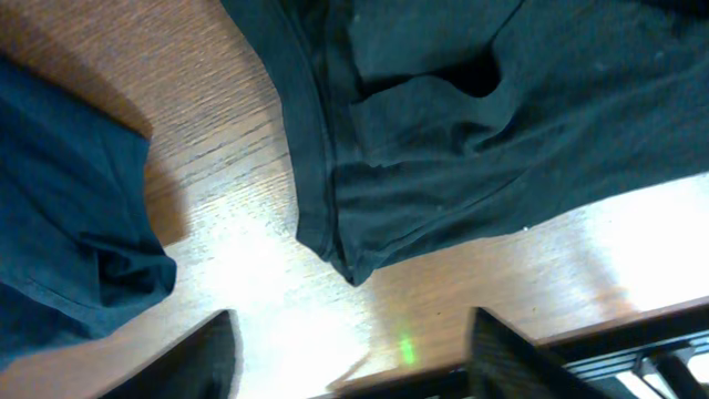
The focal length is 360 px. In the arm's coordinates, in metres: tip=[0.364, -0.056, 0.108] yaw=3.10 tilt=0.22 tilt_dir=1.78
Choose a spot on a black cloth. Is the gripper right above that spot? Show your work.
Black cloth: pixel (485, 112)
Going straight down, the gripper lands at: (343, 132)
Error right in the picture ≈ 0.065 m
Error up in the picture ≈ 0.015 m
Picture right, in the arm's axes = (cos(yaw), sin(yaw)) = (cos(3.10), sin(3.10)) = (-0.999, 0.042)
Picture up, in the arm's axes = (-sin(yaw), cos(yaw)) = (-0.042, -0.999)
Move = error right × picture right + error up × picture up = 0.065 × (-0.999, 0.042) + 0.015 × (-0.042, -0.999) = (-0.066, -0.012) m
New position = tip + move = (0.364, -0.056) + (-0.066, -0.012) = (0.298, -0.068) m
Length of the move = √((-0.066)² + (-0.012)²) = 0.067 m
Lined up (within 0.02 m)? 0.067 ≥ 0.02, so no
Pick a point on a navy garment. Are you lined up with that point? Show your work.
Navy garment: pixel (86, 269)
Going straight down, the gripper lands at: (343, 132)
Error right in the picture ≈ -0.128 m
Error up in the picture ≈ -0.052 m
Picture right, in the arm's axes = (cos(yaw), sin(yaw)) = (cos(3.10), sin(3.10)) = (-0.999, 0.042)
Picture up, in the arm's axes = (-sin(yaw), cos(yaw)) = (-0.042, -0.999)
Move = error right × picture right + error up × picture up = -0.128 × (-0.999, 0.042) + (-0.052) × (-0.042, -0.999) = (0.130, 0.047) m
New position = tip + move = (0.364, -0.056) + (0.130, 0.047) = (0.494, -0.009) m
Length of the move = √(0.130² + 0.047²) = 0.138 m
Lined up (within 0.02 m)? 0.138 ≥ 0.02, so no
